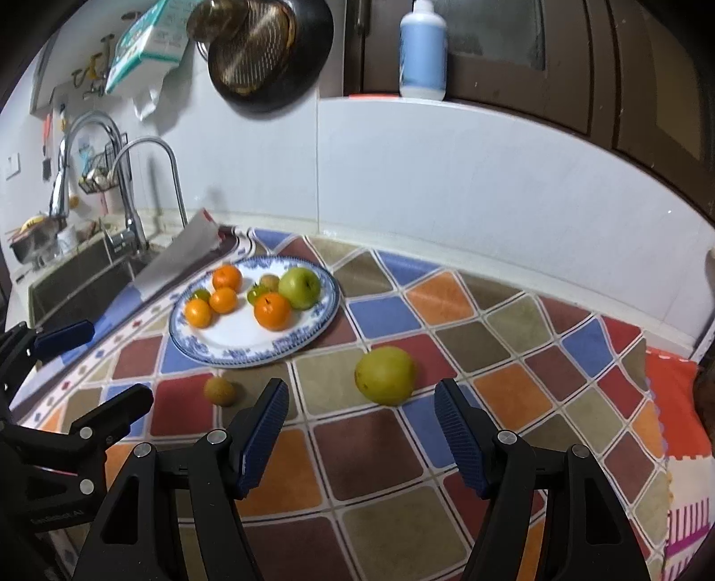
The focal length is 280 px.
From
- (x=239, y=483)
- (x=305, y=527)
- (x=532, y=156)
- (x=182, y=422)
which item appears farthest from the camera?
(x=532, y=156)

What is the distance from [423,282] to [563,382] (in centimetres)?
21.3

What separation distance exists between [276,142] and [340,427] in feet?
1.273

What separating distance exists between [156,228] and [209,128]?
35.7 centimetres

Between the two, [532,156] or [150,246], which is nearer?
[532,156]

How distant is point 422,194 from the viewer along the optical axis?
32.1 cm

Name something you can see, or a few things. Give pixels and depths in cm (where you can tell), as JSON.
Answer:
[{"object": "small brown fruit", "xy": [219, 391], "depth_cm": 20.3}, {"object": "yellow-green pear", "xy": [385, 376], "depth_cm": 20.3}, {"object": "pan", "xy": [273, 54]}, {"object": "blue-and-white plate", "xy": [313, 333], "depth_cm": 27.4}, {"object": "bottle", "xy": [423, 49]}, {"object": "sink", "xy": [85, 273]}]

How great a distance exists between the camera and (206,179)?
0.435m

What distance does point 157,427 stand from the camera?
18.1 centimetres

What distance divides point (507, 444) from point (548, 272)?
32.2 cm

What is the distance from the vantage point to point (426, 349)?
0.281 m

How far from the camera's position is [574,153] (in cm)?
20.8

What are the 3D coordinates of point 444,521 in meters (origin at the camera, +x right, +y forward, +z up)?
(0.058, 0.143, -0.149)

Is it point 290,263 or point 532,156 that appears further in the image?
point 290,263

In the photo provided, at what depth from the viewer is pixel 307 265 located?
0.387m

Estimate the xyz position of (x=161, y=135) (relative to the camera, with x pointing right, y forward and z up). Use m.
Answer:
(-0.454, 0.409, 0.391)

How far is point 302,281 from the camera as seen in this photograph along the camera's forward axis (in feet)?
0.986

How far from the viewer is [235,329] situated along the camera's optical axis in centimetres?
28.9
